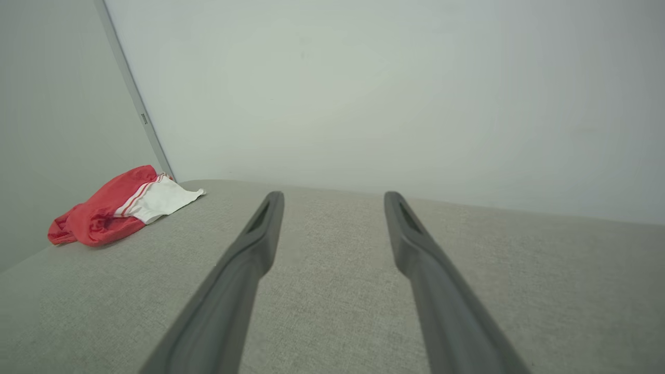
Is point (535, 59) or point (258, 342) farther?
point (535, 59)

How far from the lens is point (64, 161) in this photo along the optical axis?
2.418 ft

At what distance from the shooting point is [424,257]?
0.251 feet

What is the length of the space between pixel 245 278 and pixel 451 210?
0.371m

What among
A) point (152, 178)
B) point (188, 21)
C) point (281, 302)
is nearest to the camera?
point (281, 302)

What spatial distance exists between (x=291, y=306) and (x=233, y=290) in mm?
202

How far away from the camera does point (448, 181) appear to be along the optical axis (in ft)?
1.884

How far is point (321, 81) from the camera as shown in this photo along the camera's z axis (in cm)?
60.3

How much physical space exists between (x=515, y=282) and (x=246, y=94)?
2.368 feet

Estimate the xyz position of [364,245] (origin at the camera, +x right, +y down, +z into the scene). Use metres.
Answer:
(0.043, 0.078, 0.317)

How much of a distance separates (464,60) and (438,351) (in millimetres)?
538

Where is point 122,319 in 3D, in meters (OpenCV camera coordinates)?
(-0.224, 0.146, 0.261)

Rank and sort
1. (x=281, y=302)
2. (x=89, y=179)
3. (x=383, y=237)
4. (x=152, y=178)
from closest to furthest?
(x=281, y=302) < (x=383, y=237) < (x=152, y=178) < (x=89, y=179)

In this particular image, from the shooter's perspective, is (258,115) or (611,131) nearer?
(611,131)

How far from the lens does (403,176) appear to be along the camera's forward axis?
24.25 inches

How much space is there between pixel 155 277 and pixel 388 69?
54.2cm

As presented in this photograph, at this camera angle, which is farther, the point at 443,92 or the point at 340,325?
the point at 443,92

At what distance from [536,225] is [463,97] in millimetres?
280

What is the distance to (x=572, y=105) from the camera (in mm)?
423

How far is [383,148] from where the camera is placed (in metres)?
0.606

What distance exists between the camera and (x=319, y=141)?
67.4 centimetres

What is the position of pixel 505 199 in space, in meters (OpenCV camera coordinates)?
(0.378, 0.033, 0.538)

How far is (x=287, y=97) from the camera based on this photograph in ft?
2.164
